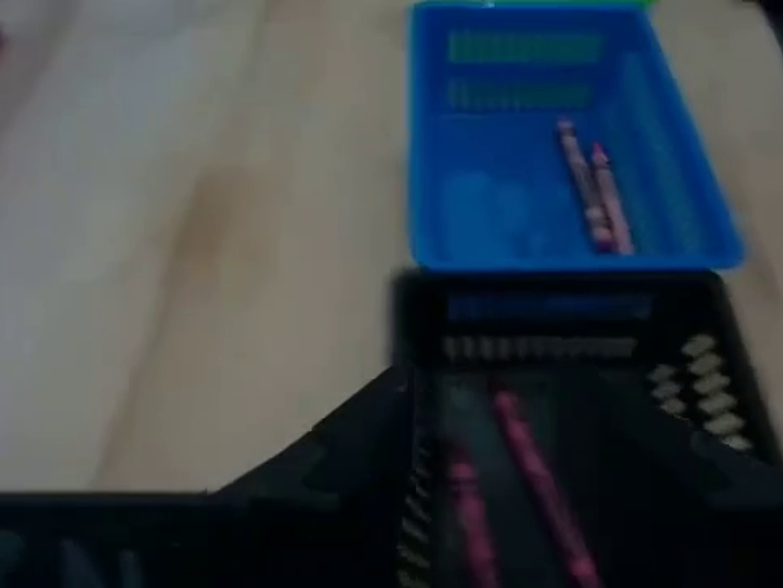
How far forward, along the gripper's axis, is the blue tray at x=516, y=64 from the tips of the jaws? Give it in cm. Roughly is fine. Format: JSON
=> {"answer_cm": 20}
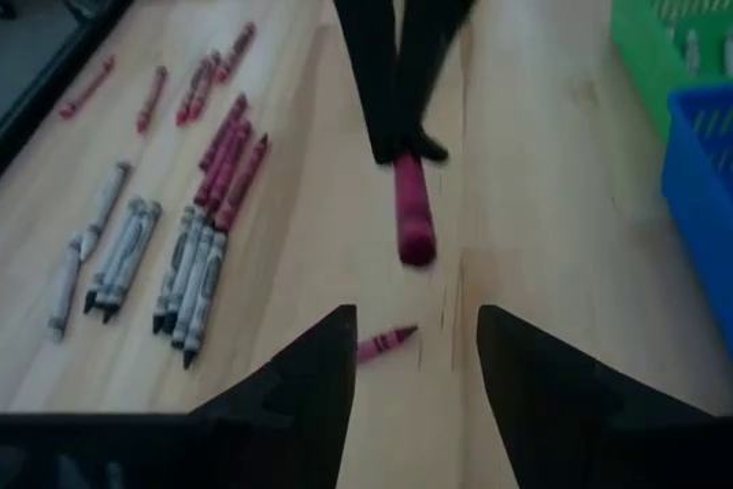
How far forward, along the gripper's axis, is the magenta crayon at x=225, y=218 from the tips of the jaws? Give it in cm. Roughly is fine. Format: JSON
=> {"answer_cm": 19}
